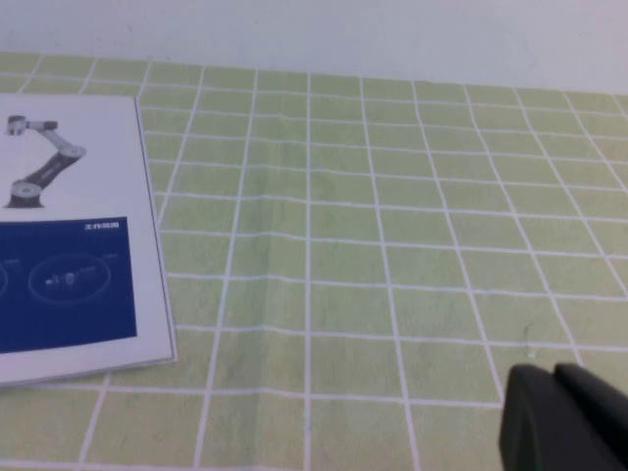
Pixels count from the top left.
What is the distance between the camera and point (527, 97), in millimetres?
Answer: roughly 556 millimetres
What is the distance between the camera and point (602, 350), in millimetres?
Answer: roughly 331 millimetres
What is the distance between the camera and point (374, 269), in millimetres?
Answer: roughly 362 millimetres
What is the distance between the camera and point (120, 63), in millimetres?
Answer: roughly 529 millimetres
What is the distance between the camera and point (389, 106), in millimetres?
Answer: roughly 521 millimetres
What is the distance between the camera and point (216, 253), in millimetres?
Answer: roughly 360 millimetres
